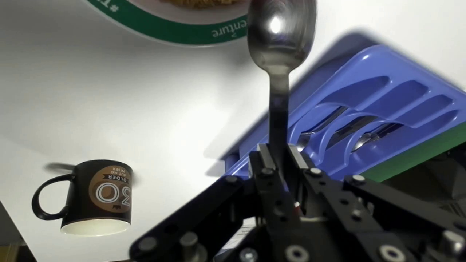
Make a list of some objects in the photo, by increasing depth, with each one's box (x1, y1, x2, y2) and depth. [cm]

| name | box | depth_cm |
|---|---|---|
| green and white plate | [84, 0, 249, 46] | 15.5 |
| blue cutlery tray | [224, 45, 466, 180] | 26.7 |
| black mug | [32, 160, 133, 236] | 33.7 |

